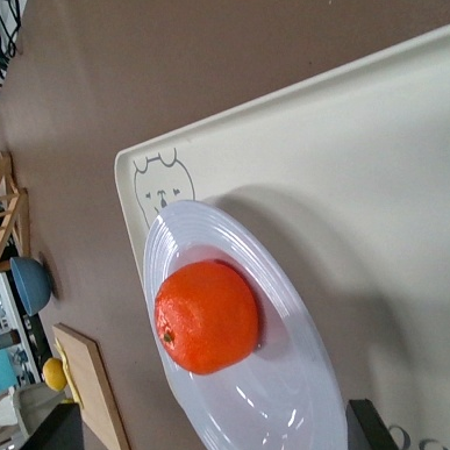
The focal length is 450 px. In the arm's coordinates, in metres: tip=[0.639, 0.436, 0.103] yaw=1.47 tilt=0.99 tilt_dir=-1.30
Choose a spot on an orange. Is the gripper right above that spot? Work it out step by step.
Orange: pixel (209, 316)
Going straight down, the gripper lands at: (392, 314)
Gap right in the image ≈ -0.090 m
Gap up in the image ≈ -0.030 m
Image right, in the arm's axes = (cos(yaw), sin(yaw)) = (cos(1.47), sin(1.47)) = (0.101, 0.995)
Image up, in the arm's axes = (-sin(yaw), cos(yaw)) = (-0.995, 0.101)
Move = gap right × image right + gap up × image up = -0.090 × (0.101, 0.995) + (-0.030) × (-0.995, 0.101) = (0.021, -0.093) m
Goal = tip + move = (0.639, 0.436) + (0.021, -0.093) = (0.660, 0.343) m
Distance to move = √(0.021² + (-0.093)²) = 0.095 m
Lined up (within 0.02 m)? 0.095 ≥ 0.02, so no
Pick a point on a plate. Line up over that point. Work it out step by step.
Plate: pixel (278, 428)
Going straight down, the gripper lands at: (392, 314)
Gap right in the image ≈ -0.080 m
Gap up in the image ≈ -0.143 m
Image right, in the arm's axes = (cos(yaw), sin(yaw)) = (cos(1.47), sin(1.47)) = (0.101, 0.995)
Image up, in the arm's axes = (-sin(yaw), cos(yaw)) = (-0.995, 0.101)
Move = gap right × image right + gap up × image up = -0.080 × (0.101, 0.995) + (-0.143) × (-0.995, 0.101) = (0.134, -0.094) m
Goal = tip + move = (0.639, 0.436) + (0.134, -0.094) = (0.773, 0.342) m
Distance to move = √(0.134² + (-0.094)²) = 0.164 m
Lined up already (within 0.02 m)? 0.164 ≥ 0.02, so no
